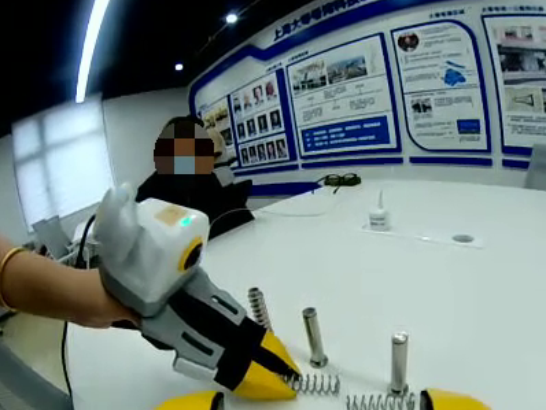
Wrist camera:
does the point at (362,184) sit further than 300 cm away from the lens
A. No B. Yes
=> A
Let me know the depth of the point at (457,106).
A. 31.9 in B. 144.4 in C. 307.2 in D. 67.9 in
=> D
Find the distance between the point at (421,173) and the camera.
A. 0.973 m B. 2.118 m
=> B
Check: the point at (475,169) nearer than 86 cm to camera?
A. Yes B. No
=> B
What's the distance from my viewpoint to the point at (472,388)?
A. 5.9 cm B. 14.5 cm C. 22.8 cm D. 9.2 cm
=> B
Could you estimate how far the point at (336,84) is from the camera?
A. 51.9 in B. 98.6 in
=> B
